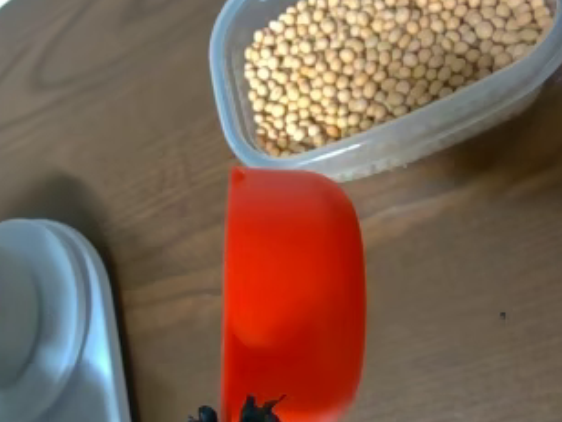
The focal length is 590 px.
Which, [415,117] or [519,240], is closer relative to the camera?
[415,117]

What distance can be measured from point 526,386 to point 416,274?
2.78 inches

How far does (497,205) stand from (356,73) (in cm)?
9.3

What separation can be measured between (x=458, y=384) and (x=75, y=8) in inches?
16.11

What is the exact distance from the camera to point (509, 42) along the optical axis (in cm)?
26.6

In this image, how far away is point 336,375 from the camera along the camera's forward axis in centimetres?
11.1

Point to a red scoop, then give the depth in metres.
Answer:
[296,298], 0.111 metres

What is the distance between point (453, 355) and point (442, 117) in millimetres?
117

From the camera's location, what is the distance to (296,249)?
115 millimetres

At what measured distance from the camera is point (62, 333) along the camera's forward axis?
1.148ft

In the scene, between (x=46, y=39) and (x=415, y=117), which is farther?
(x=46, y=39)

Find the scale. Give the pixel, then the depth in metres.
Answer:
(93,364), 0.351 metres

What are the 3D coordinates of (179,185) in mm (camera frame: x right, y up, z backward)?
(-67, 17, -388)

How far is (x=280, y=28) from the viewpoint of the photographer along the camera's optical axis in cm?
31.7

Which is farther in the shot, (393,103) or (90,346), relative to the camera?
(90,346)

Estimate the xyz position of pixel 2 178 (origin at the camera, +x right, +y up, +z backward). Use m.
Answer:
(-0.232, 0.028, -0.474)

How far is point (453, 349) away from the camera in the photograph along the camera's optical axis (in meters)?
0.289

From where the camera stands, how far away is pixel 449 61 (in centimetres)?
27.4

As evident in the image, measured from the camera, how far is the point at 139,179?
40.5cm

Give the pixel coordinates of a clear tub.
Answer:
(559, 52)
